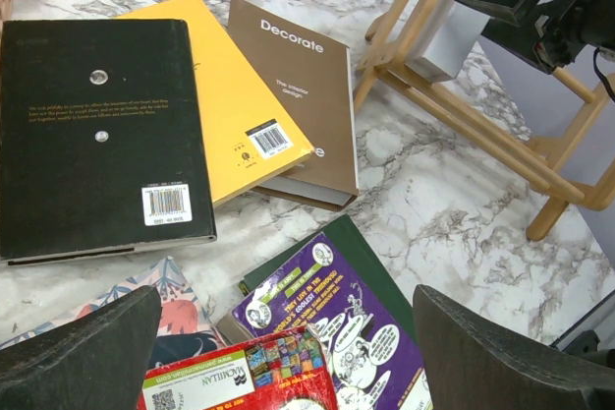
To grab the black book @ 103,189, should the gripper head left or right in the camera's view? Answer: left
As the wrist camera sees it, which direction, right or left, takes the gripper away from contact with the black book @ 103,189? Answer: right
